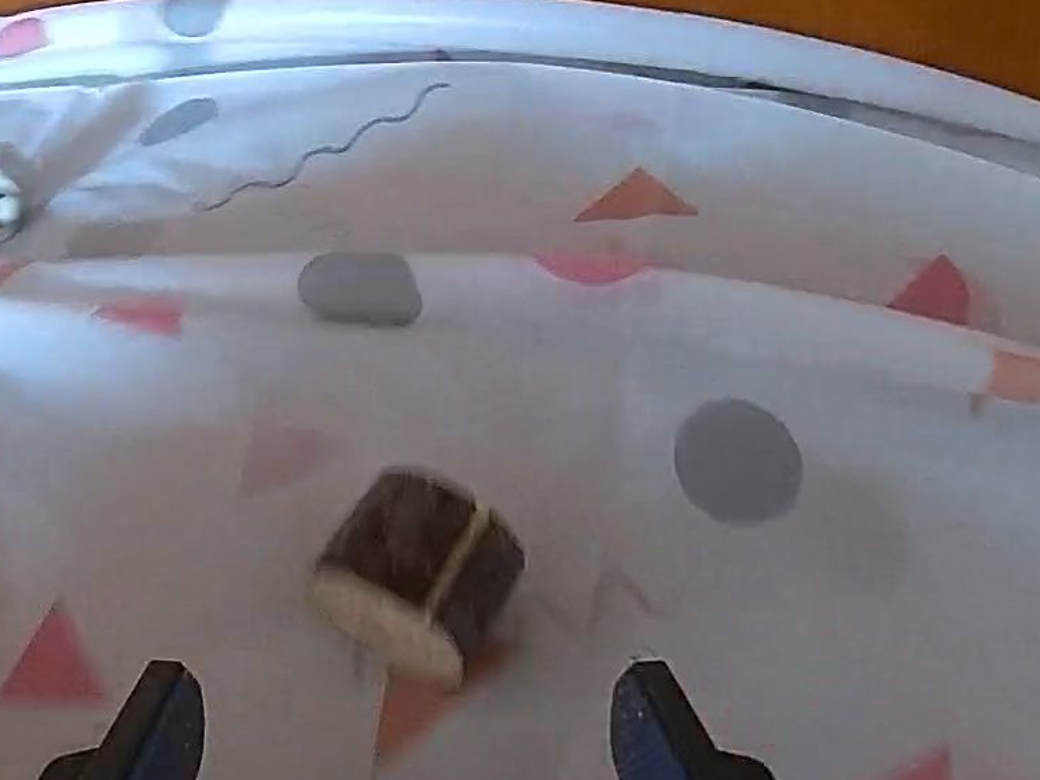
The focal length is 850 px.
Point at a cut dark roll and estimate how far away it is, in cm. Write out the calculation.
Location: (418, 591)
Endpoints: (344, 520), (494, 628)
Apparent size = √((494 − 344)² + (628 − 520)²) = 185 px
Real size ≈ 3.3 cm
Depth = focal length × real size / apparent size = 850 × 3.3 / 185 = 15.2 cm
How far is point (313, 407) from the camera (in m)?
0.193
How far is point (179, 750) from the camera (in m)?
0.103
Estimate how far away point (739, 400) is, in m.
0.183
